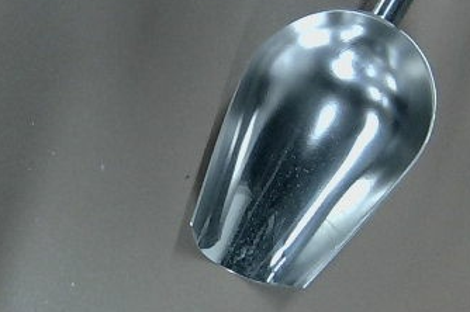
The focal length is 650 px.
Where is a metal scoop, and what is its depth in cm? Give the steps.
Location: (328, 120)
Opposite edges: (304, 17), (431, 124)
Size in pixels = sqrt((431 - 304)**2 + (124 - 17)**2) = 166 px
True size ~ 8.2 cm
Depth = focal length * true size / size in pixels = 650 * 8.2 / 166 = 32.1 cm
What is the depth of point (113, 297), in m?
0.346
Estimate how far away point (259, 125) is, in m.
0.331
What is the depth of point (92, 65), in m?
0.346
